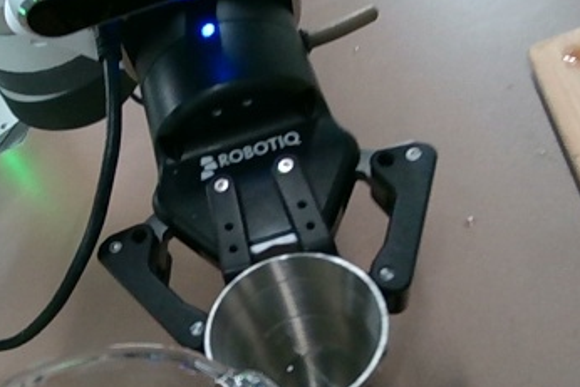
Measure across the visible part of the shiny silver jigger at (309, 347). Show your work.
Actual size ≈ 5.2 cm
Edge pixels: (204, 340), (382, 353)
Size in the image = √((382 - 204)² + (353 - 340)²) = 178 px
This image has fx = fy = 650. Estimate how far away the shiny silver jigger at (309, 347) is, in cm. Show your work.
Distance from the camera = focal length · actual size / size in the image = 650 · 5.2 / 178 = 19.0 cm
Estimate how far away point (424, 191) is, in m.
0.23
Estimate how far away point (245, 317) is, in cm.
20.5
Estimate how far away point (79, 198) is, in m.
0.67
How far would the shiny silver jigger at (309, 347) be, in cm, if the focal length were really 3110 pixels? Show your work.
Distance from the camera = focal length · actual size / size in the image = 3110 · 5.2 / 178 = 90.9 cm
